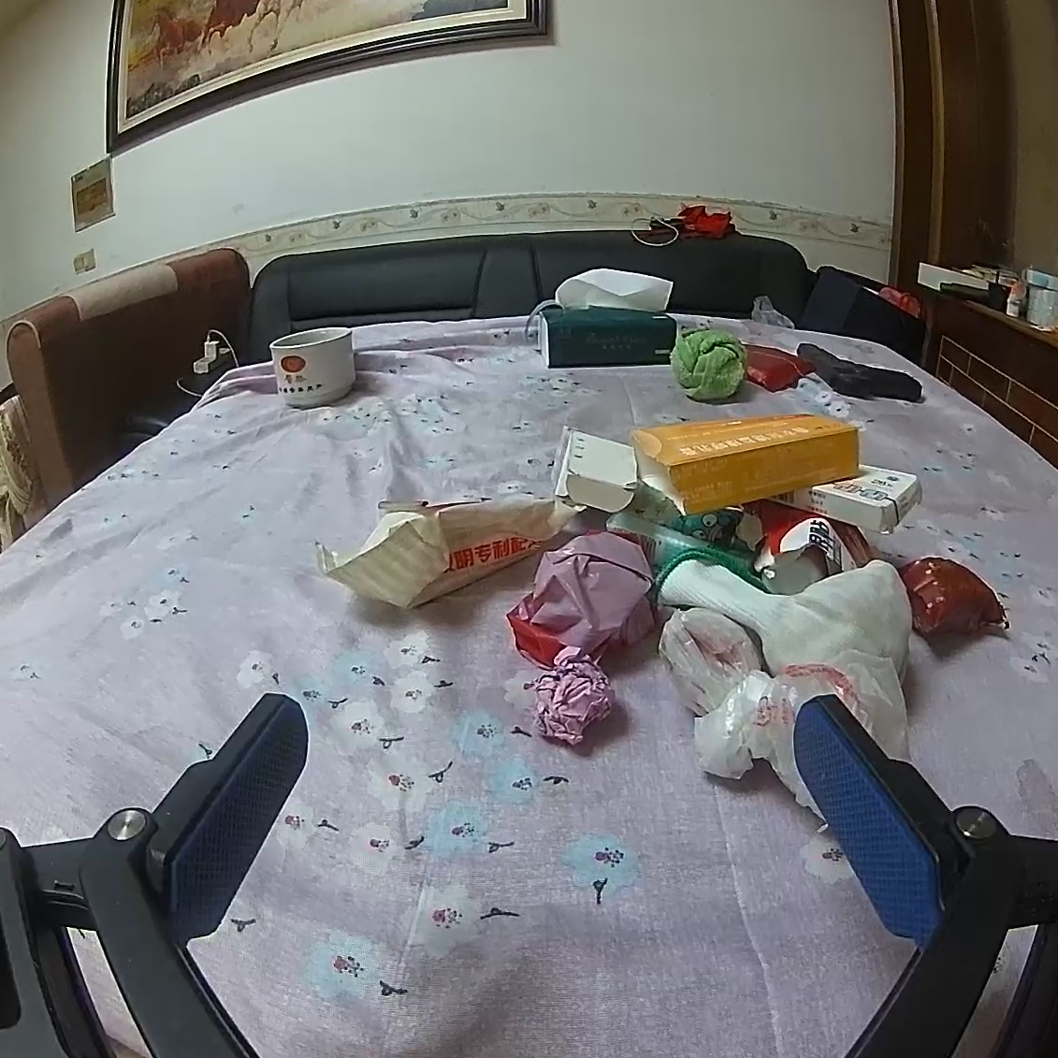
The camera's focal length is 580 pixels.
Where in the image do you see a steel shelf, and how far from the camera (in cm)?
not in this picture
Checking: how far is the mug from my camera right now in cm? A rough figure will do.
50 cm
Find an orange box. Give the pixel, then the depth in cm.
(747, 461), 24 cm
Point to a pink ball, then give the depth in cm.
(574, 704), 19 cm
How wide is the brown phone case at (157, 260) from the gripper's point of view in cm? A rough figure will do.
brown phone case not visible
